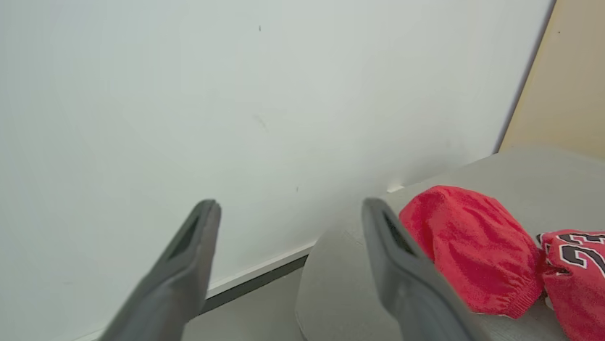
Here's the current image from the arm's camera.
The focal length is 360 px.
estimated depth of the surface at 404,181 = 120.8 cm
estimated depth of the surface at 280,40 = 64.3 cm
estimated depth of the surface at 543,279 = 41.0 cm
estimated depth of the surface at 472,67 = 113.6 cm
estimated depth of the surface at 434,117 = 116.6 cm
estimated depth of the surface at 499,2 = 108.6 cm
